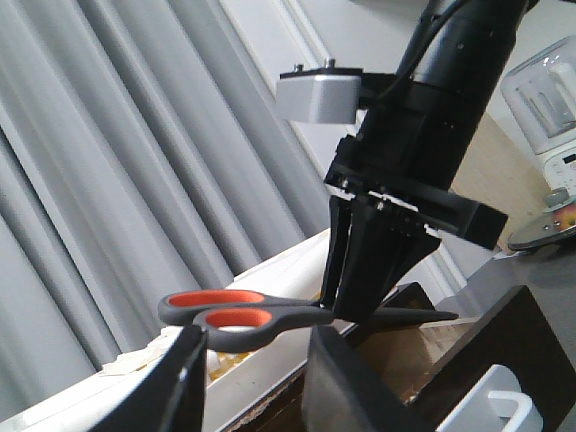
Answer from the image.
Projected onto the approach axis, the distance from the fingertips to the scissors at pixel (266, 315) comes to 13.6 centimeters.
